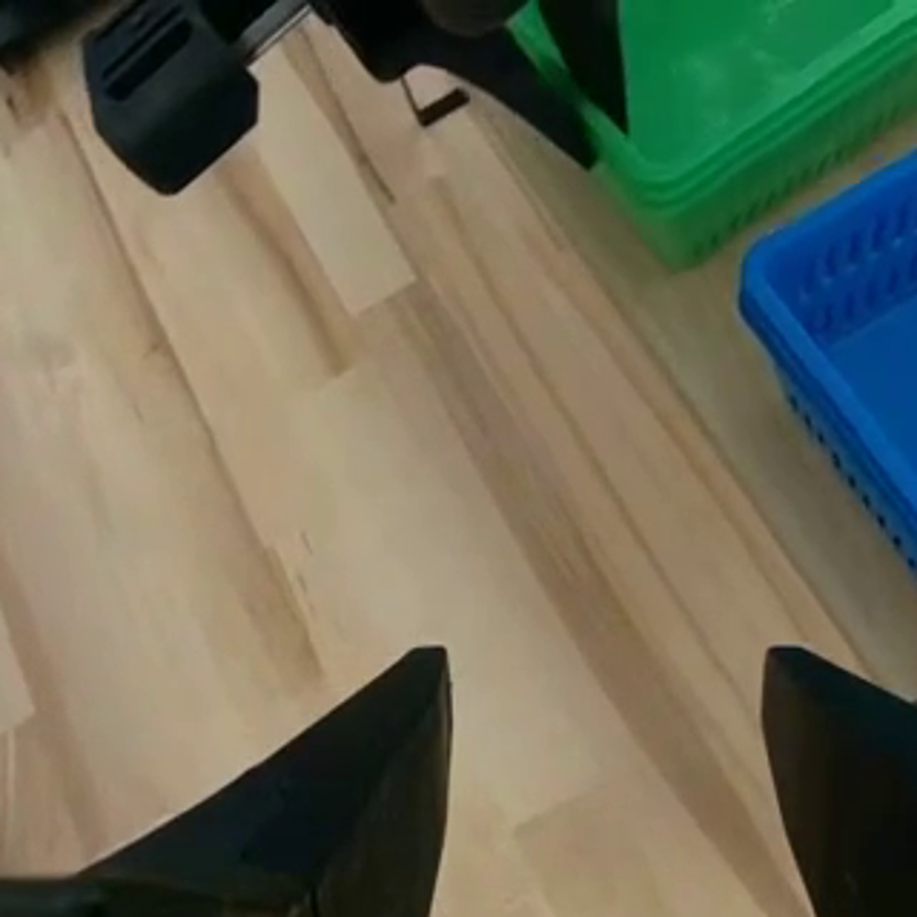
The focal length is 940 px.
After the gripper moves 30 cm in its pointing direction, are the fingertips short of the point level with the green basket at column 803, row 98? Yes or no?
No.
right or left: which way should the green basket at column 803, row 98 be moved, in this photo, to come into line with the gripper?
Left.
